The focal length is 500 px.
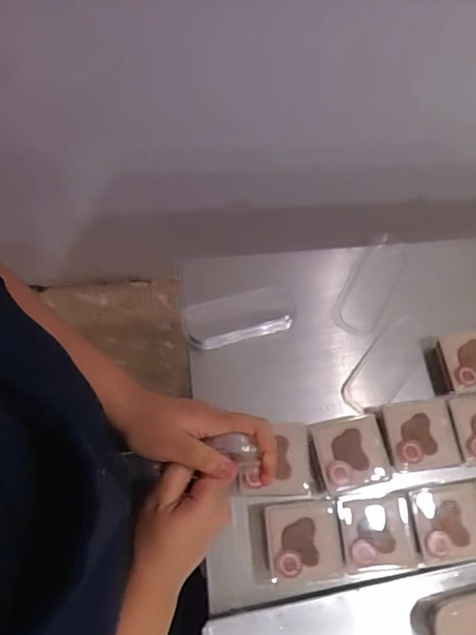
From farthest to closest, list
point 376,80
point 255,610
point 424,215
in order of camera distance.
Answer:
point 424,215
point 376,80
point 255,610

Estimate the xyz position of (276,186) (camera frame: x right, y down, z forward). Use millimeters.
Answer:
(86, -293, 1116)

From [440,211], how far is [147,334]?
83.9 cm

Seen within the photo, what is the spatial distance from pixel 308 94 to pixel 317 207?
304 mm

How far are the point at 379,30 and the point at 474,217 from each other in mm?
688

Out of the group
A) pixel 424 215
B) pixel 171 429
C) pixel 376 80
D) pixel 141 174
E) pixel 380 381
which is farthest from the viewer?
pixel 424 215

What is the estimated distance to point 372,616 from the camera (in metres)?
0.583

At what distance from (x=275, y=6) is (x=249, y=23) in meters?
0.056

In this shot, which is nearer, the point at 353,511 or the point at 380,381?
the point at 353,511

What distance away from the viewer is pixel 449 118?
1.084m

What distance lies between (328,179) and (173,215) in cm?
37.2

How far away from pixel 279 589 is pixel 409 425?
252 millimetres

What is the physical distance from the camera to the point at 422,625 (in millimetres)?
583

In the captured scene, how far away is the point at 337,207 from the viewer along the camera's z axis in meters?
1.220

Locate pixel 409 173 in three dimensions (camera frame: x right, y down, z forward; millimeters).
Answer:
(406, -341, 1182)

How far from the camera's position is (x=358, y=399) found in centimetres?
67.1

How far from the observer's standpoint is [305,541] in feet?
1.874

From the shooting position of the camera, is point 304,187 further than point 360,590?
Yes

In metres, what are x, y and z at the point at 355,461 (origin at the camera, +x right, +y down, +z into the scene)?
(0.144, 0.176, 0.609)

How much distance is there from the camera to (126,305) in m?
1.376

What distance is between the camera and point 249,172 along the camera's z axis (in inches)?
42.56

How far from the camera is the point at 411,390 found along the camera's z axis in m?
0.675

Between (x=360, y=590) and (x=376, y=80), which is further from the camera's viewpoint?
(x=376, y=80)
